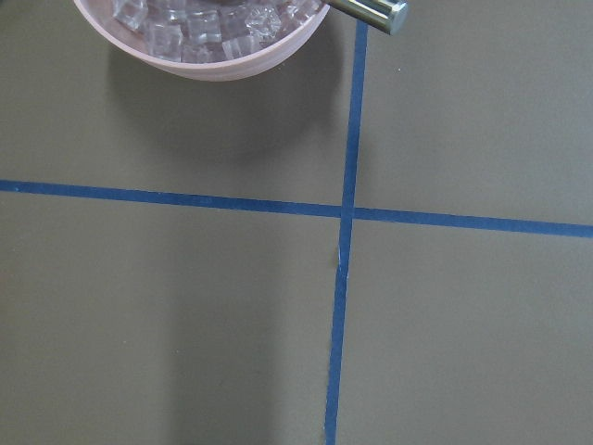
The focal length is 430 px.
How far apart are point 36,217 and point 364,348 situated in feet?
0.998

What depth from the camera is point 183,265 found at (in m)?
0.366

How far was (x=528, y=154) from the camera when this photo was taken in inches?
14.15

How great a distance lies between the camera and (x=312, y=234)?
1.191ft

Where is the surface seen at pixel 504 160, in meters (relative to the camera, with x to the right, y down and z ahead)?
(0.174, -0.051, 0.360)

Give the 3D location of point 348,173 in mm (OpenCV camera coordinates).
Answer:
(44, -40, 364)

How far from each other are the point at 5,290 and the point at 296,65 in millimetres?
319

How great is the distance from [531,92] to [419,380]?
0.260 meters

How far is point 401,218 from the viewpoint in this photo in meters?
0.361

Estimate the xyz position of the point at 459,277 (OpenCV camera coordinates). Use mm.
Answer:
(134, 47, 356)

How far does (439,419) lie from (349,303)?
119 mm

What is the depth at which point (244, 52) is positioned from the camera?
316mm

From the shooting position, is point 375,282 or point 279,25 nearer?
point 279,25

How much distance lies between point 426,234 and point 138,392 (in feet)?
0.909

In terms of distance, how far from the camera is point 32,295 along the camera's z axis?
0.370m

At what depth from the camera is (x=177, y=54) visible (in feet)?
1.055

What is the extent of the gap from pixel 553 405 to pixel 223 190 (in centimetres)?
32.6

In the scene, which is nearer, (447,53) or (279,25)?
(279,25)

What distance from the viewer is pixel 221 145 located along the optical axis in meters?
0.370

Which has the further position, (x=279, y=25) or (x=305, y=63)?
(x=305, y=63)

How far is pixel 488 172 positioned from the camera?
14.17 inches
